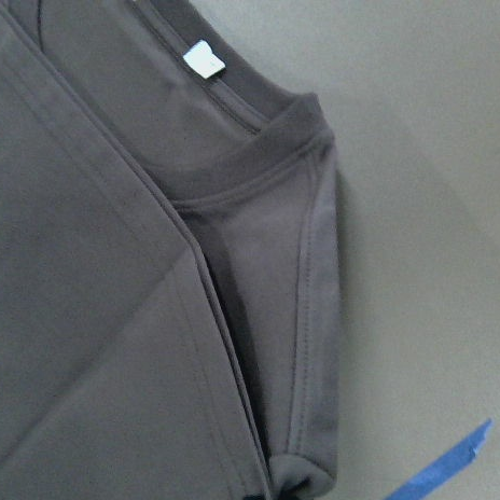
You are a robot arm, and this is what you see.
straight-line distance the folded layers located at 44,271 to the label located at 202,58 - 13.8 centimetres.
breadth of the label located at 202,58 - 1.3 centimetres.
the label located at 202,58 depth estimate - 24.2 centimetres.
